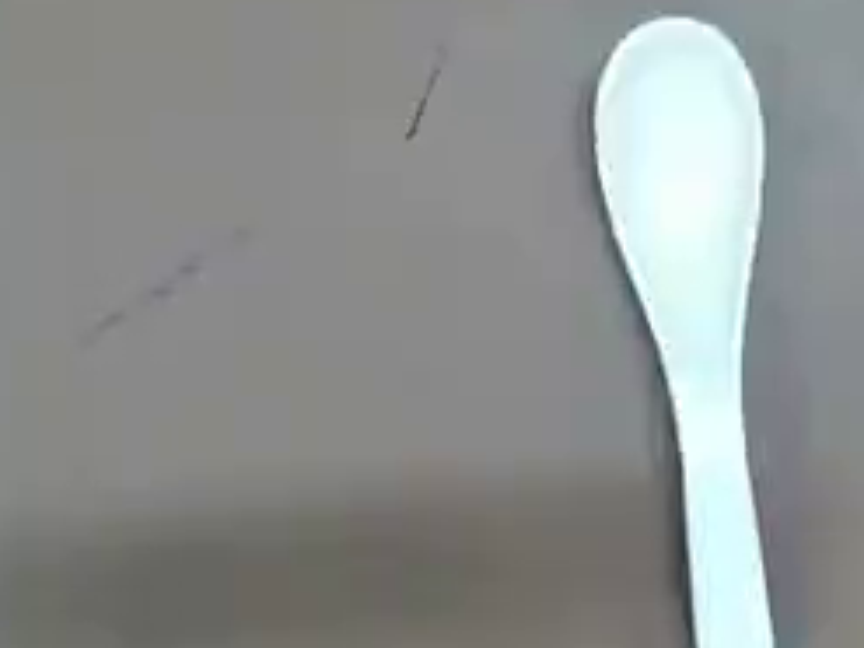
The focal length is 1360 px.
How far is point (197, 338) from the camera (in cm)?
30.9
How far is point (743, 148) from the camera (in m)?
0.295
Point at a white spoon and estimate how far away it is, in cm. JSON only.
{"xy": [676, 96], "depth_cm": 29.3}
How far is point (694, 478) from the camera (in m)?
0.303
